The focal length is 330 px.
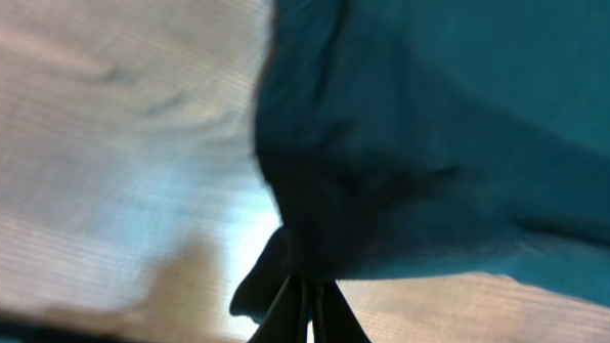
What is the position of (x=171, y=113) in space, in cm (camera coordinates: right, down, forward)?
(-8.4, -3.7, 21.0)

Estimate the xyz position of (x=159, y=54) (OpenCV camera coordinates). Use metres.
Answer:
(-0.086, -0.069, 0.196)

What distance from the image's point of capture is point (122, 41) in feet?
0.63

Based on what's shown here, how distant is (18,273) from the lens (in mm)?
240

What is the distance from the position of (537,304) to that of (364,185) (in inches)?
9.16

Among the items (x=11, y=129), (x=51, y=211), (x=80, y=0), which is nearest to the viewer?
(x=80, y=0)

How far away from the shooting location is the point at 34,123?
203 mm

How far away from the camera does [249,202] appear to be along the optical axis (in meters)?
0.24

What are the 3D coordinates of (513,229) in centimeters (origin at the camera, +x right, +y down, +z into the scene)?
(16.9, 4.7, 26.5)

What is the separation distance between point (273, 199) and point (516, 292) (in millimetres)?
248

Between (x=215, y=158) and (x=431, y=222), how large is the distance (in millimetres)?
165

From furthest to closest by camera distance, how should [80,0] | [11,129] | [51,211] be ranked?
[51,211], [11,129], [80,0]

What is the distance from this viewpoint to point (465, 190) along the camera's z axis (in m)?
0.25

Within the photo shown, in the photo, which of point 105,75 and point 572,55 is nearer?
point 105,75

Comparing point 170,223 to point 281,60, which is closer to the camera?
point 281,60

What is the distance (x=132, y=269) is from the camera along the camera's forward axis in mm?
250

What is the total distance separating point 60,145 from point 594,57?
357mm

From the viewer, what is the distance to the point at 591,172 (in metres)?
0.26

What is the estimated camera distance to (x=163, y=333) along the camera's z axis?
275 mm

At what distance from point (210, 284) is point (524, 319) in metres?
0.30

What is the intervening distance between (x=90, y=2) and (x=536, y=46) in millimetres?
273

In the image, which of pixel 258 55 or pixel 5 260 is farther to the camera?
pixel 5 260

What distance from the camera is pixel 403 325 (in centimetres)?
30.4
